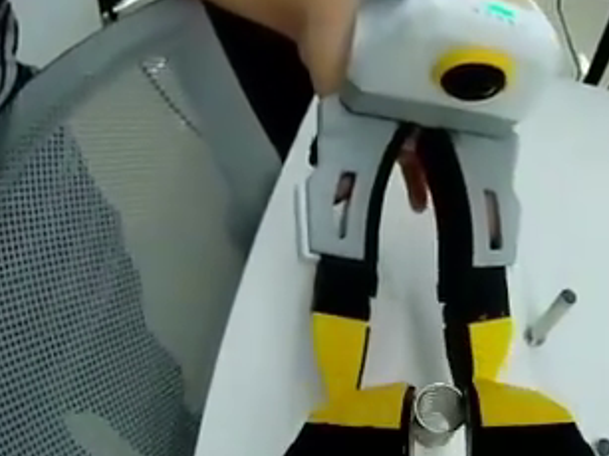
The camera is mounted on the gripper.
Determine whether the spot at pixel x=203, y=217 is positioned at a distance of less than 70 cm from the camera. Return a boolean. True
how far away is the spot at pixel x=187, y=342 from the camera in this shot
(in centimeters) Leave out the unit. 27.9
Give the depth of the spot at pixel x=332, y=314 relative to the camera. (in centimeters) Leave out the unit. 15.5
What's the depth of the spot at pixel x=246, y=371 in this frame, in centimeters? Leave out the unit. 25.7
